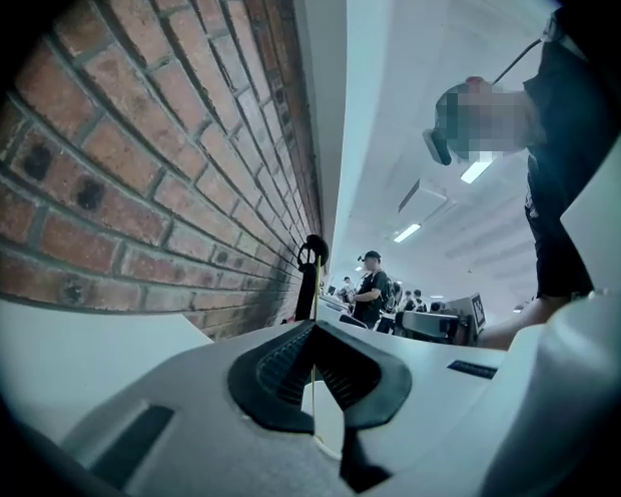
Figure out whether pixel (411, 323) or pixel (426, 217) is nearer the camera. pixel (411, 323)
Figure out whether pixel (300, 229) or pixel (293, 275) is nearer the camera. pixel (300, 229)
Figure out whether pixel (320, 219) or pixel (267, 119) is nearer the camera. pixel (267, 119)
Could you check if pixel (273, 117) is closer to the camera than 170 millimetres? nope
How far are pixel (320, 219) and pixel (300, 229) from each other? Answer in mm. No need to be exact. 419 millimetres
